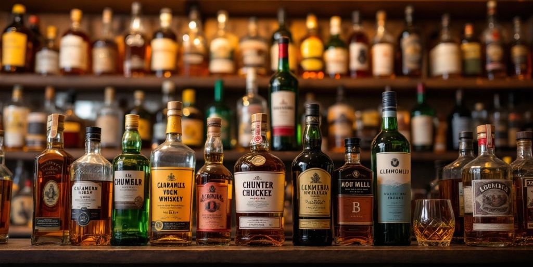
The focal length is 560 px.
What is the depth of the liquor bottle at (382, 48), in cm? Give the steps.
Edge pixels: (382, 10), (382, 77)
Actual size ≈ 27.8 cm
Size in the image = 77 − 10 = 67 px
Distance from the camera = focal length × actual size / size in the image = 560 × 27.8 / 67 = 232.4 cm
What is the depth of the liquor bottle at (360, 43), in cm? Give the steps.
Edge pixels: (357, 10), (358, 77)
Actual size ≈ 28.4 cm
Size in the image = √((358 − 357)² + (77 − 10)²) = 67 px
Distance from the camera = focal length × actual size / size in the image = 560 × 28.4 / 67 = 237.4 cm
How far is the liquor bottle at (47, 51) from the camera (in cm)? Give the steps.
Edge pixels: (48, 25), (48, 75)
Actual size ≈ 20.9 cm
Size in the image = 75 − 25 = 50 px
Distance from the camera = focal length × actual size / size in the image = 560 × 20.9 / 50 = 234.1 cm
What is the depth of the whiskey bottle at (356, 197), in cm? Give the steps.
Edge pixels: (354, 137), (353, 245)
Actual size ≈ 21.8 cm
Size in the image = √((354 − 353)² + (245 − 137)²) = 108 px
Distance from the camera = focal length × actual size / size in the image = 560 × 21.8 / 108 = 113.0 cm
